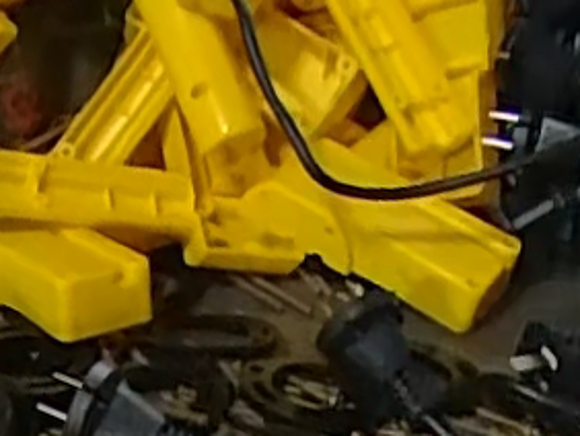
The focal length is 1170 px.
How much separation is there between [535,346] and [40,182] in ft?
0.69

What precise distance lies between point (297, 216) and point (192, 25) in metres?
0.10

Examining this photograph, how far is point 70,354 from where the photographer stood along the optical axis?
0.44 metres

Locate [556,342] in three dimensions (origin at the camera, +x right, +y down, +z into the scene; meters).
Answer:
(0.094, 0.044, 0.423)

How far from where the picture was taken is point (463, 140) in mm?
521

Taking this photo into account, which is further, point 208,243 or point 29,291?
point 208,243

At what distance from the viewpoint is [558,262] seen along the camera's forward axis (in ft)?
1.69

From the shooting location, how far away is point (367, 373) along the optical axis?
416 mm

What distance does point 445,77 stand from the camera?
527 millimetres

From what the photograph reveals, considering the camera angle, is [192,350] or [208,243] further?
[208,243]

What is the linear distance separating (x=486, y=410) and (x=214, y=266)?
139 millimetres

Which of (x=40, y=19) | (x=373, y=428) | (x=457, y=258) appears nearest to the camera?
(x=373, y=428)

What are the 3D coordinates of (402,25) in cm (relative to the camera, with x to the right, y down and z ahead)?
(5.0, -8.6, 53.1)

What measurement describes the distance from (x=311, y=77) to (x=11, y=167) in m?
0.14

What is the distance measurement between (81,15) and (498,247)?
8.88 inches

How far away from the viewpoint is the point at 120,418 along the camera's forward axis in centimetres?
38.1

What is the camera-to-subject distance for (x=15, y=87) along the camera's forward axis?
52.2 cm

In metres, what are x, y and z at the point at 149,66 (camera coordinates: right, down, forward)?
(-0.064, -0.069, 0.533)

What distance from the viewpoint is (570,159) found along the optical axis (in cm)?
48.3

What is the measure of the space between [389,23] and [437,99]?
0.04 meters

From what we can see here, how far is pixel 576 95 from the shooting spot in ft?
1.62

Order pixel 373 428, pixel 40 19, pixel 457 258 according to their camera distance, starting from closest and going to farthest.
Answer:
pixel 373 428 < pixel 457 258 < pixel 40 19
